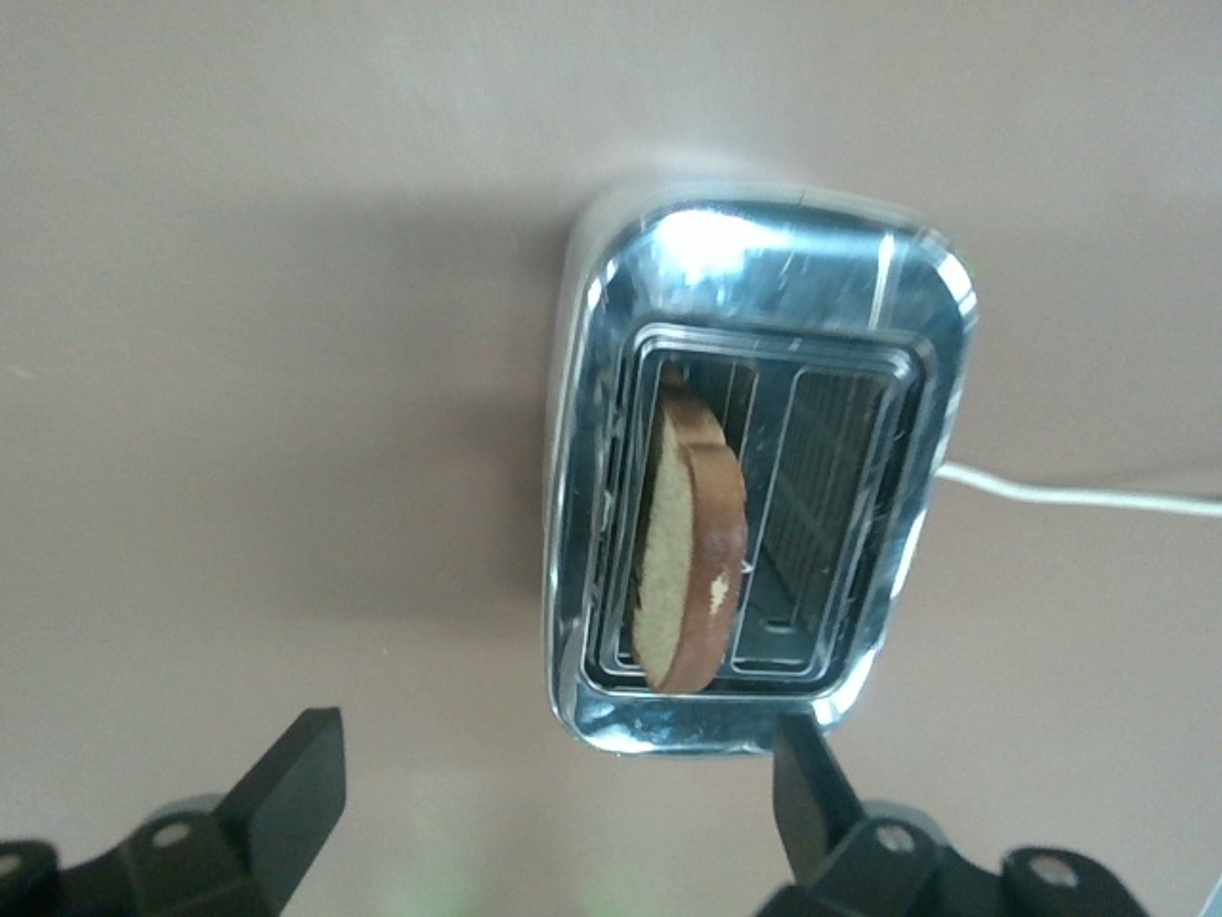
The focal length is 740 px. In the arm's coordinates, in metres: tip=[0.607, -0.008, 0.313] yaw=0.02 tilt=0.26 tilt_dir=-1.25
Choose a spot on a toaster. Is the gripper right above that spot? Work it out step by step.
Toaster: at (755, 308)
Going straight down, the gripper lands at: (557, 490)
Error right in the picture ≈ 0.073 m
Error up in the picture ≈ 0.071 m
Picture right, in the arm's axes = (cos(yaw), sin(yaw)) = (cos(0.02), sin(0.02)) = (1.000, 0.020)
Picture up, in the arm's axes = (-sin(yaw), cos(yaw)) = (-0.020, 1.000)
Move = error right × picture right + error up × picture up = 0.073 × (1.000, 0.020) + 0.071 × (-0.020, 1.000) = (0.072, 0.072) m
Goal = tip + move = (0.607, -0.008) + (0.072, 0.072) = (0.679, 0.064) m
Distance to move = √(0.072² + 0.072²) = 0.102 m
Lined up (within 0.02 m)? 0.102 ≥ 0.02, so no
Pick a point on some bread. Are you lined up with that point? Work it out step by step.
Bread: at (688, 545)
Going straight down, the gripper lands at: (557, 490)
Error right in the picture ≈ 0.045 m
Error up in the picture ≈ -0.006 m
Picture right, in the arm's axes = (cos(yaw), sin(yaw)) = (cos(0.02), sin(0.02)) = (1.000, 0.020)
Picture up, in the arm's axes = (-sin(yaw), cos(yaw)) = (-0.020, 1.000)
Move = error right × picture right + error up × picture up = 0.045 × (1.000, 0.020) + (-0.006) × (-0.020, 1.000) = (0.045, -0.005) m
Goal = tip + move = (0.607, -0.008) + (0.045, -0.005) = (0.652, -0.013) m
Distance to move = √(0.045² + (-0.005)²) = 0.045 m
Lined up (within 0.02 m)? 0.045 ≥ 0.02, so no
